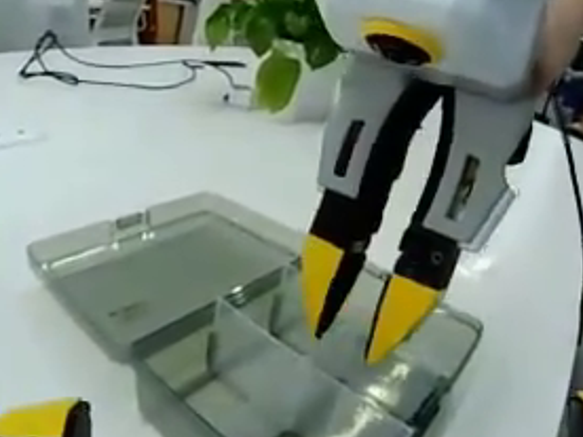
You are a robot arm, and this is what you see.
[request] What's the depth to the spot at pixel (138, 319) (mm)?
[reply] 218 millimeters
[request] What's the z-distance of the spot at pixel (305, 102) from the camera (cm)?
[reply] 70.9 centimeters
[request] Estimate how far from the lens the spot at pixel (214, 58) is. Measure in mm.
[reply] 1120 millimeters
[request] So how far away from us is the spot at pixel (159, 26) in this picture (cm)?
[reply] 389.6 centimeters
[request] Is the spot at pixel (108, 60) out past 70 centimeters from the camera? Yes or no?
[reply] yes
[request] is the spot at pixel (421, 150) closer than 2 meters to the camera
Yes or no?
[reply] yes
